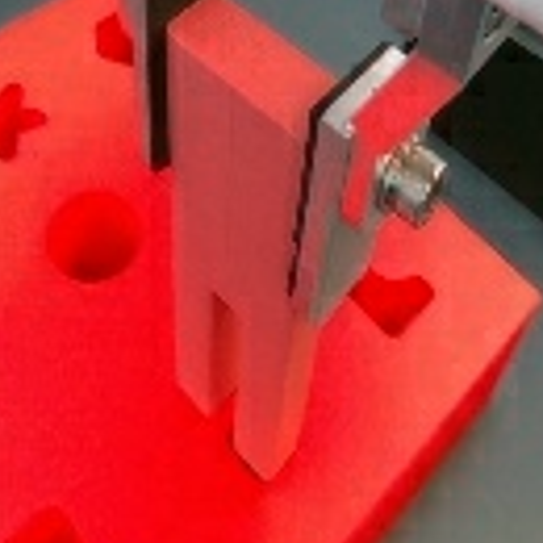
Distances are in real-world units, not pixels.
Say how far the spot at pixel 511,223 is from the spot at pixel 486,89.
5.1 cm
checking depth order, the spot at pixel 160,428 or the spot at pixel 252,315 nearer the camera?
The spot at pixel 252,315
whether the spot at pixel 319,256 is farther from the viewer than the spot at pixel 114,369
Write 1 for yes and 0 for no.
0
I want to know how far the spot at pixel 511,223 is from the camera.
34.0 cm
